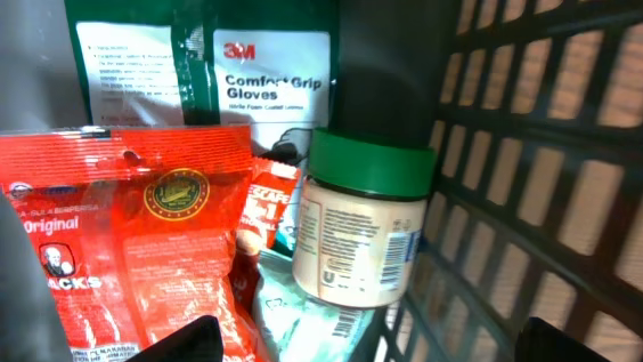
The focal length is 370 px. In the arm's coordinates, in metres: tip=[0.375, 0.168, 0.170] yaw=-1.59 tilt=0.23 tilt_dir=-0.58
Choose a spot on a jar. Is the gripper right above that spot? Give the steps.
Jar: pixel (359, 223)
Where the gripper would land: (343, 229)
Offset right in the picture ~ 0.008 m
Offset up in the picture ~ 0.003 m
Picture right, in the arm's axes = (cos(yaw), sin(yaw)) = (cos(-1.59), sin(-1.59)) = (-0.019, -1.000)
Picture up, in the arm's axes = (-sin(yaw), cos(yaw)) = (1.000, -0.019)
Move = offset right * picture right + offset up * picture up = 0.008 * (-0.019, -1.000) + 0.003 * (1.000, -0.019) = (0.003, -0.008) m
Goal = tip + move = (0.375, 0.168) + (0.003, -0.008) = (0.378, 0.160) m
Distance to move = sqrt(0.003**2 + (-0.008)**2) = 0.009 m
Lined up (within 0.02 m)? 0.009 < 0.02, so yes
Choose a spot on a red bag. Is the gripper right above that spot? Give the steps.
Red bag: pixel (125, 251)
Where the gripper would land: (343, 229)
Offset right in the picture ~ -0.104 m
Offset up in the picture ~ -0.010 m
Picture right, in the arm's axes = (cos(yaw), sin(yaw)) = (cos(-1.59), sin(-1.59)) = (-0.019, -1.000)
Picture up, in the arm's axes = (-sin(yaw), cos(yaw)) = (1.000, -0.019)
Move = offset right * picture right + offset up * picture up = -0.104 * (-0.019, -1.000) + (-0.010) * (1.000, -0.019) = (-0.008, 0.104) m
Goal = tip + move = (0.375, 0.168) + (-0.008, 0.104) = (0.367, 0.272) m
Distance to move = sqrt((-0.008)**2 + 0.104**2) = 0.104 m
Lined up (within 0.02 m)? 0.104 >= 0.02, so no
